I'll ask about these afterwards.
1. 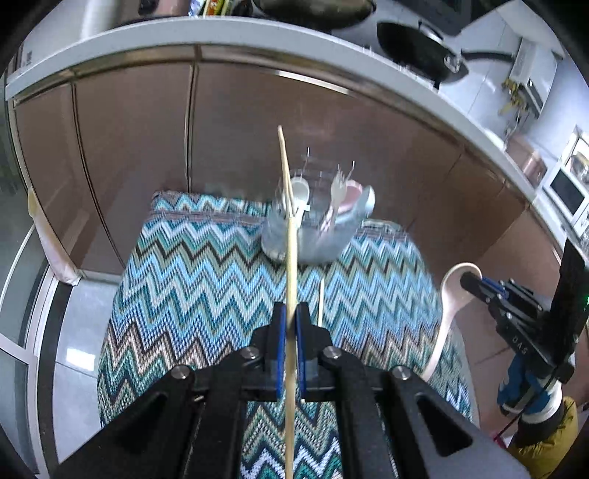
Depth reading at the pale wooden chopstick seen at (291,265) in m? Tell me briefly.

Roughly 0.128 m from the viewpoint.

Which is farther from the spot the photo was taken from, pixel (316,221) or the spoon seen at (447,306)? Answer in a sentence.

Pixel (316,221) is farther.

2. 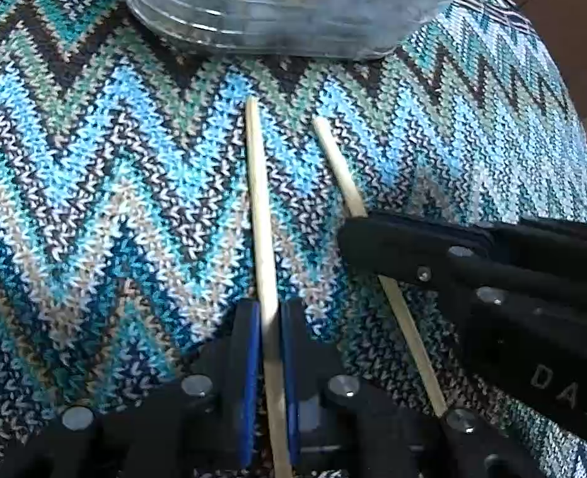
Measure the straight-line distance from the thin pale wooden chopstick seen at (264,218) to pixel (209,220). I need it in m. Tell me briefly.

About 0.019 m.

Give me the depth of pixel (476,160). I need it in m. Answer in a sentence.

The depth is 0.190 m.

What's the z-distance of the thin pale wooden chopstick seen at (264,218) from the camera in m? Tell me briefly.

About 0.130 m.

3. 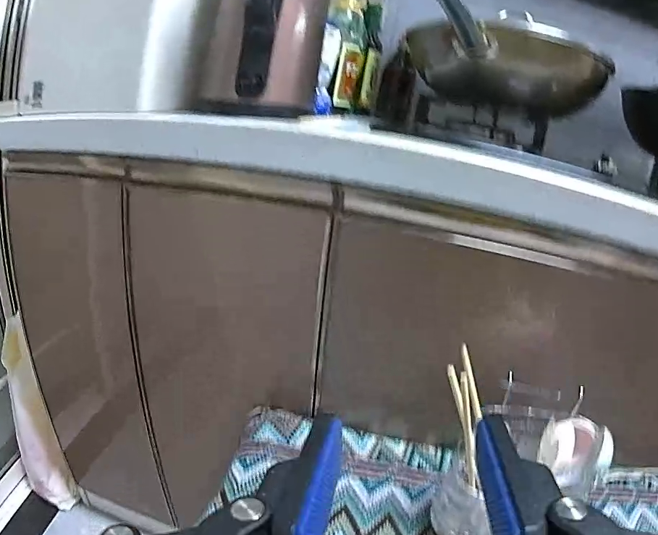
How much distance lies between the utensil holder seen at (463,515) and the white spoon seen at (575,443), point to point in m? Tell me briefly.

Approximately 0.122 m.

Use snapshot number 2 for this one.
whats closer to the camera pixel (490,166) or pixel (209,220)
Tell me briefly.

Pixel (209,220).

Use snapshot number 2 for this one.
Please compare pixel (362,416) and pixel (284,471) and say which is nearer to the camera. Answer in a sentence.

Pixel (362,416) is the nearer one.

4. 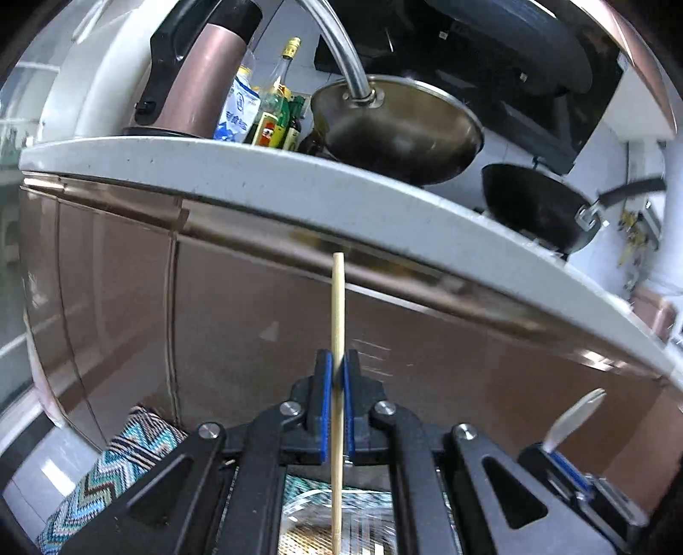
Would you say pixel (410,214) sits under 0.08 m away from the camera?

Nope

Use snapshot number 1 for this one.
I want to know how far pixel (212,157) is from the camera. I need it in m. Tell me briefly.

Depth: 0.372 m.

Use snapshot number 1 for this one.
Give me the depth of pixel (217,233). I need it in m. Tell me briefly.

0.374 m or so.

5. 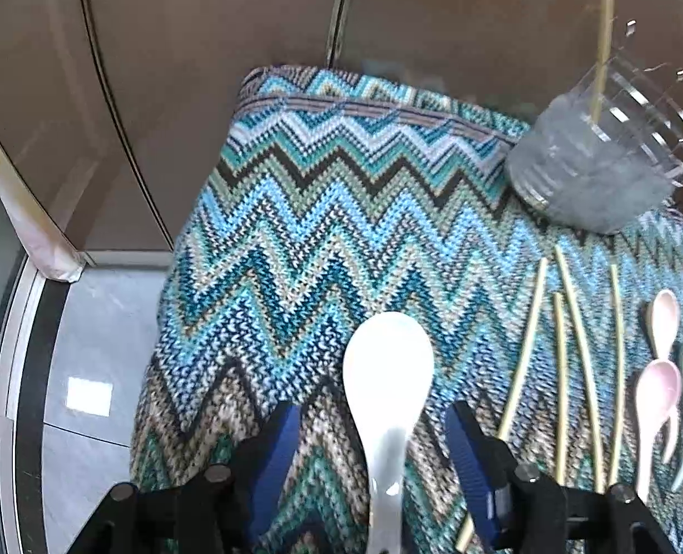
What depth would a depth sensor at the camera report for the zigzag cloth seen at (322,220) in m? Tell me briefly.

Maybe 0.199 m.

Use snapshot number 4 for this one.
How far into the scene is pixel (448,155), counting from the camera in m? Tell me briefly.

Roughly 0.365 m from the viewpoint.

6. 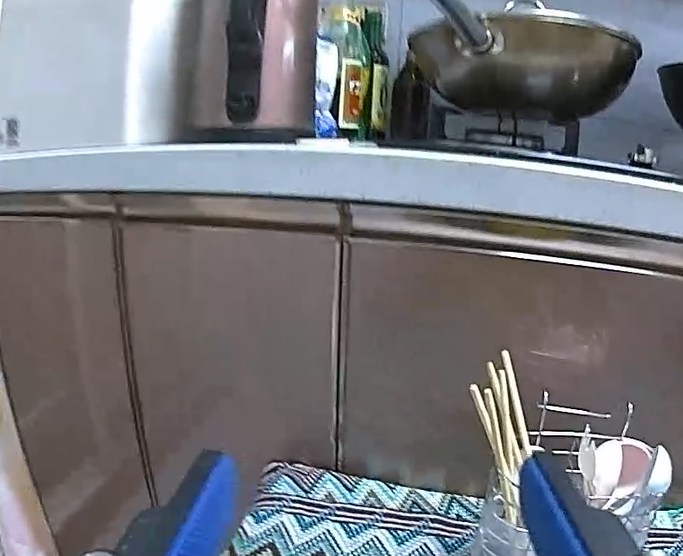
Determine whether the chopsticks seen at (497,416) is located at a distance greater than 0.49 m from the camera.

Nope

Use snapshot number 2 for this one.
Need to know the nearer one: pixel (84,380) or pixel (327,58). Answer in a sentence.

It looks like pixel (84,380) is nearer.

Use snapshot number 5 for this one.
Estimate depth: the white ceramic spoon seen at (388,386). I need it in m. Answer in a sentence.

It's about 0.150 m away.

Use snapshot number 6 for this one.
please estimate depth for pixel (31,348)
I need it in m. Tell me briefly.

0.644 m.

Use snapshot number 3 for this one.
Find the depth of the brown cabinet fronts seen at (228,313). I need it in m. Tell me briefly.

About 0.511 m from the camera.

